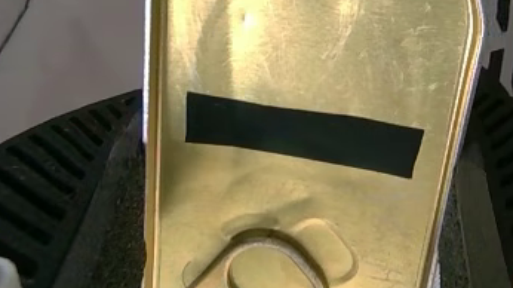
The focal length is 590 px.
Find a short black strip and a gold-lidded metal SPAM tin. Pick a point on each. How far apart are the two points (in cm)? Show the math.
Short black strip: pixel (363, 143), depth ≈ 9.7 cm
Gold-lidded metal SPAM tin: pixel (315, 39), depth ≈ 9.4 cm
Offset in the image plane ≈ 1.9 cm
Depth offset = 9.7 - 9.4 = 0.3 cm
Straight-line distance = √(offset in the image plane² + depth offset²) = √(1.9² + 0.3²) = 1.9 cm
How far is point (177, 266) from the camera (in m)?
0.105
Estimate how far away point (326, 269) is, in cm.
10.4
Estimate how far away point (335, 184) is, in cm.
10.0
